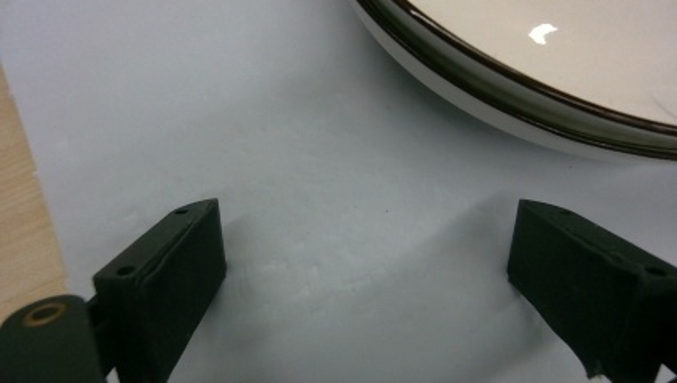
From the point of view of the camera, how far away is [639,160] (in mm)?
76

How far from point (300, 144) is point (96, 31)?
90 mm

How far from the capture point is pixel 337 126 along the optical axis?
11.4 cm

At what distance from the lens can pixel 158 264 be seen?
0.205 ft

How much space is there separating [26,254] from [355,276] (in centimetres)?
10.6

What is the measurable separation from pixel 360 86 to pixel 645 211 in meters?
0.097

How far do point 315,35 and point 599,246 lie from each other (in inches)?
4.22

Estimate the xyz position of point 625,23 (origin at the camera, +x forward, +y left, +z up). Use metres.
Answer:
(0.115, -0.096, 0.056)

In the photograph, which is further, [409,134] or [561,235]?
[409,134]

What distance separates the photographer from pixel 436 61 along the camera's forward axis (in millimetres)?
79

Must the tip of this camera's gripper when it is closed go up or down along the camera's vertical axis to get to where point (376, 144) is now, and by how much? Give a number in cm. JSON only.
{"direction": "up", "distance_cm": 2.3}

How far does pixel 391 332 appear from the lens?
0.096 m

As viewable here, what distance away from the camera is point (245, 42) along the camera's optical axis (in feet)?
0.409

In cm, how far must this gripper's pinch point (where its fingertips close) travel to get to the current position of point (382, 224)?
1.0

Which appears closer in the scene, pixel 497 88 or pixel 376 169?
pixel 497 88

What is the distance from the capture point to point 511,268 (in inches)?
3.83

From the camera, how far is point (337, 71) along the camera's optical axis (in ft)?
0.396

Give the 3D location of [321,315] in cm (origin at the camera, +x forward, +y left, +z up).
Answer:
(9.7, 0.5, -3.5)

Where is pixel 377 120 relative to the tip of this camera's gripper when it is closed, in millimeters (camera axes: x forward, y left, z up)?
(1, -3, 31)

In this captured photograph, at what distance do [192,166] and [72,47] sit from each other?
0.069 metres

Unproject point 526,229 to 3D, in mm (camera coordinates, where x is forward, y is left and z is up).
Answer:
(79, -43, -9)

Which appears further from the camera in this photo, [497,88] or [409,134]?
[409,134]

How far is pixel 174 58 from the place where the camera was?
0.123 meters

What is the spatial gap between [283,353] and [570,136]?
0.292ft

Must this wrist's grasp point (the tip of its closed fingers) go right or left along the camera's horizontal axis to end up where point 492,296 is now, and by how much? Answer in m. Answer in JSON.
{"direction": "right", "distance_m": 0.034}
